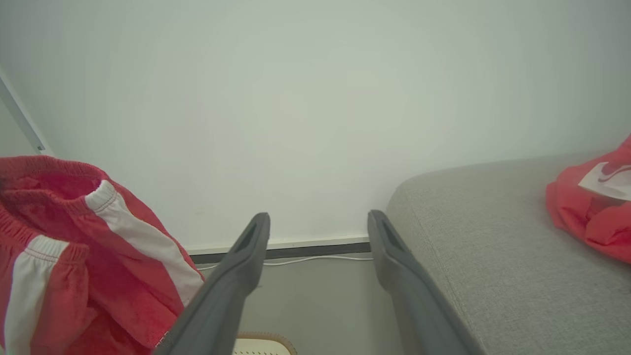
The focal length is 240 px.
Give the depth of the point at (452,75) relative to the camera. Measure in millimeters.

559 mm

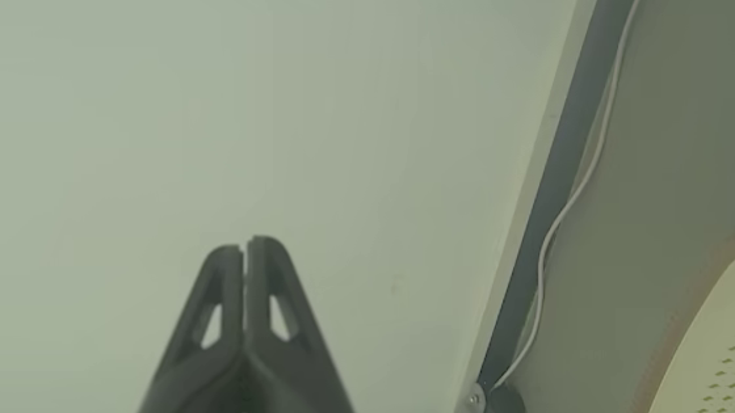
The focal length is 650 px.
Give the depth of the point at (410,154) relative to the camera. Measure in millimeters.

804 mm

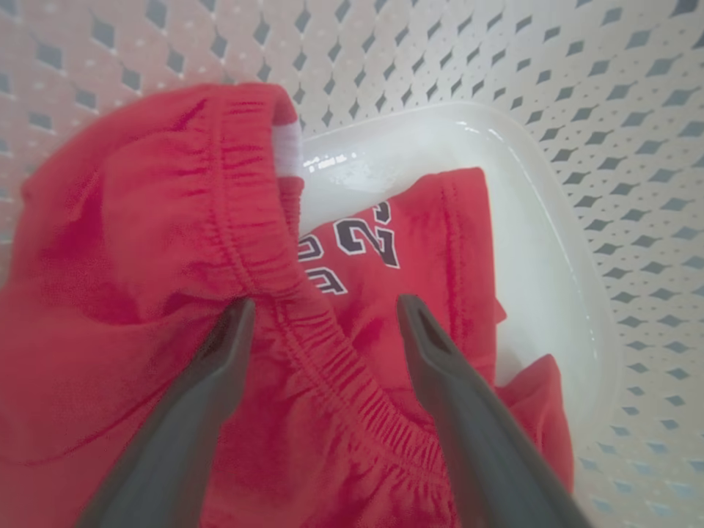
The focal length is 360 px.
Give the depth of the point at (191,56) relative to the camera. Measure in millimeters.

113 mm

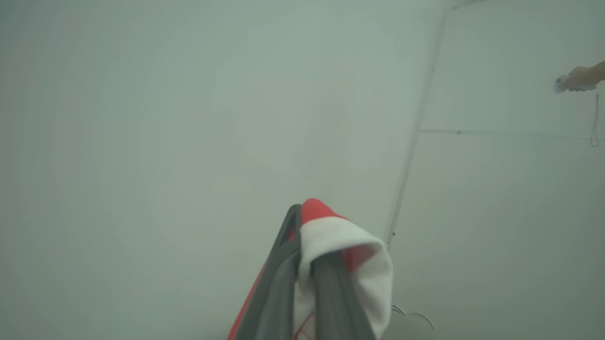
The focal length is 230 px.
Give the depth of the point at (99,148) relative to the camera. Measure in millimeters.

349 mm

